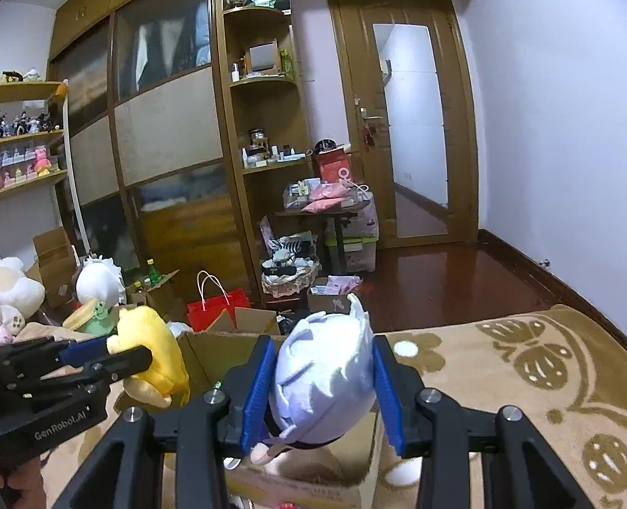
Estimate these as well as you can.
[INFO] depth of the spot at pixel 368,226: 148.6 cm.
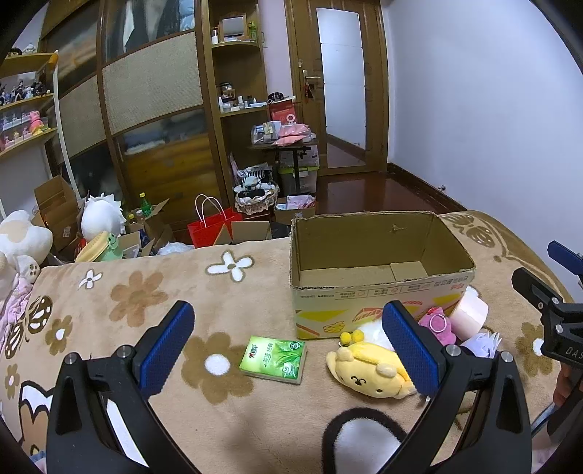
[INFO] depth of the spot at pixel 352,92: 163.2 cm.
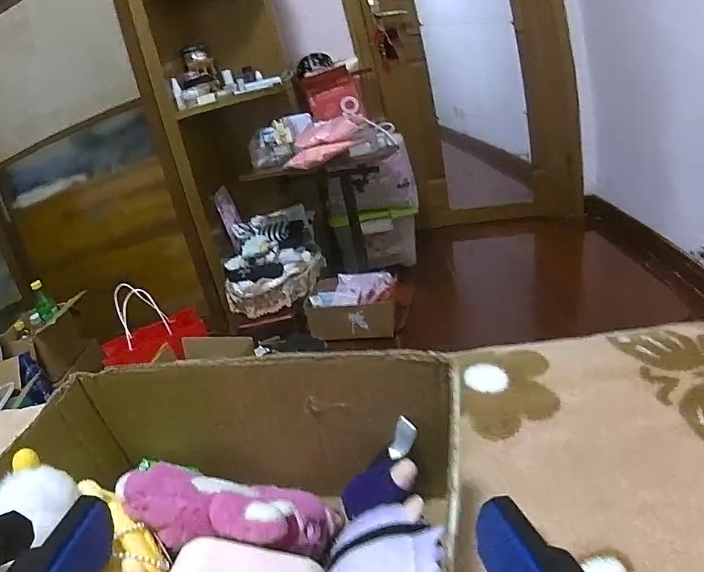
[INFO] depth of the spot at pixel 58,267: 134.4 cm.
